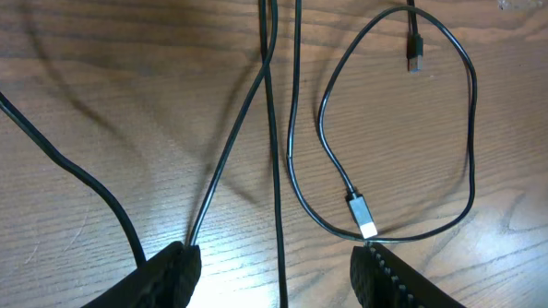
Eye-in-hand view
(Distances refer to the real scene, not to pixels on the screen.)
<question>Next, the distance between the spot at pixel (250, 51) and the spot at pixel (483, 199).</question>
<answer>about 12.0 inches</answer>
<question>From the viewpoint of this shot, is the spot at pixel (250, 51) under 7 inches away?</question>
<answer>no</answer>
<question>Based on this photo, what's the distance between the spot at pixel (269, 152) and the spot at pixel (165, 101)?</question>
<answer>about 3.4 inches</answer>
<question>Measure how far the spot at pixel (547, 59) and the spot at pixel (245, 199) are from each other.</question>
<answer>about 16.5 inches</answer>
<question>Along the viewing direction, how far away is the spot at pixel (547, 59)?</question>
<answer>about 14.5 inches</answer>
